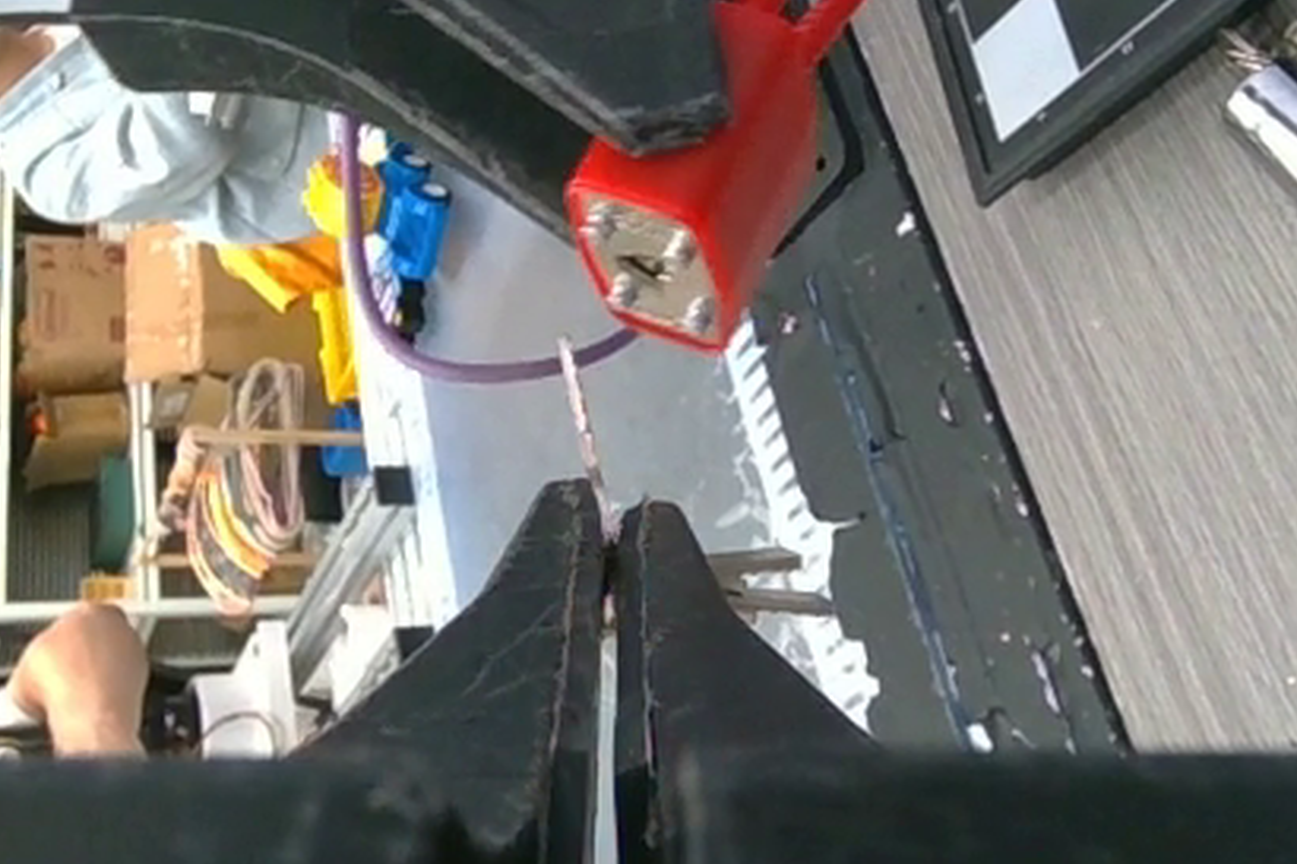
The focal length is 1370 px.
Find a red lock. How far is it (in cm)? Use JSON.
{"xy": [681, 216], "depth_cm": 15.1}
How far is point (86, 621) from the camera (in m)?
1.068
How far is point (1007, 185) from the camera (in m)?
0.418
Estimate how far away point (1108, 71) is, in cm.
38.5
